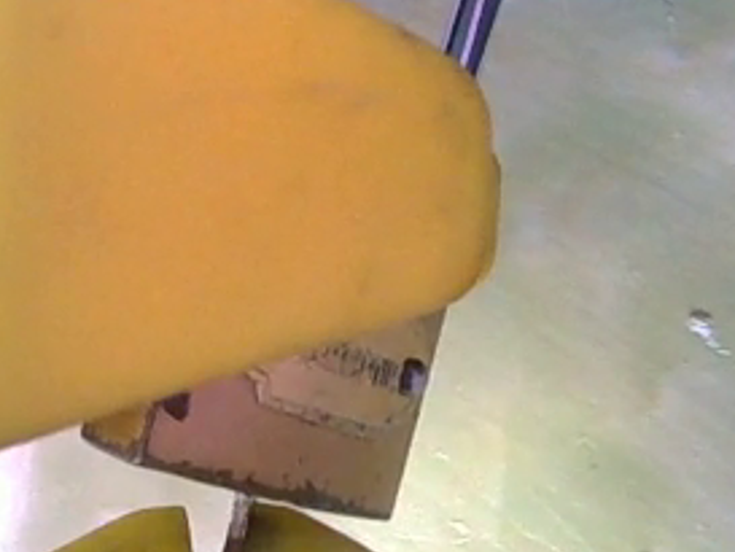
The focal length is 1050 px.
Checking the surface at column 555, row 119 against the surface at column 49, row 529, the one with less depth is the surface at column 555, row 119.
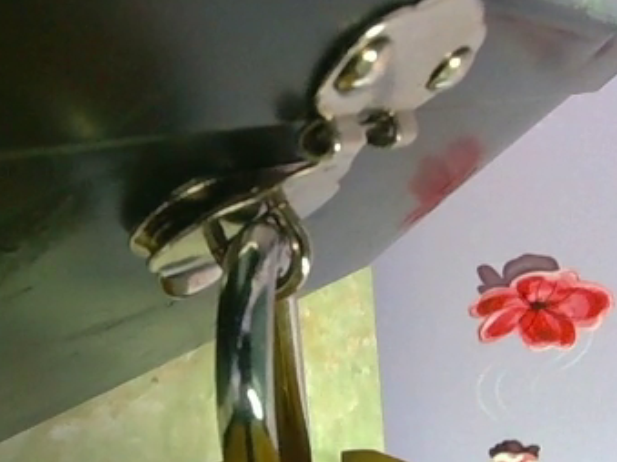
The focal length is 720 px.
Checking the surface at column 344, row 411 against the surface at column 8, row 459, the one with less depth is the surface at column 8, row 459.
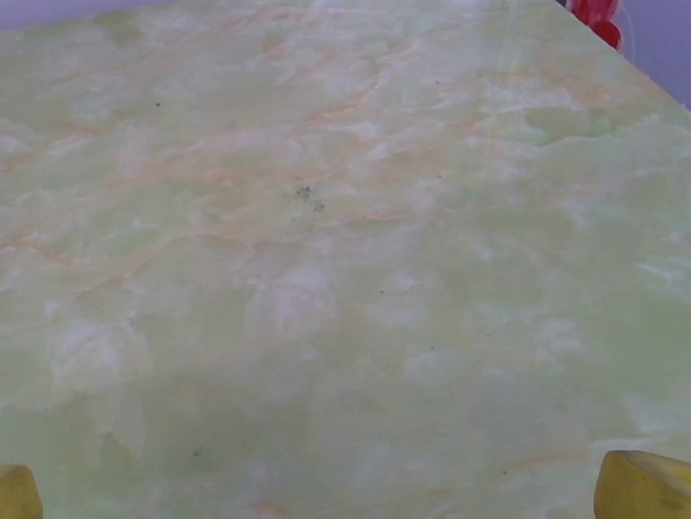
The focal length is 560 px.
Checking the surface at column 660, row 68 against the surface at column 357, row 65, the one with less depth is the surface at column 357, row 65.
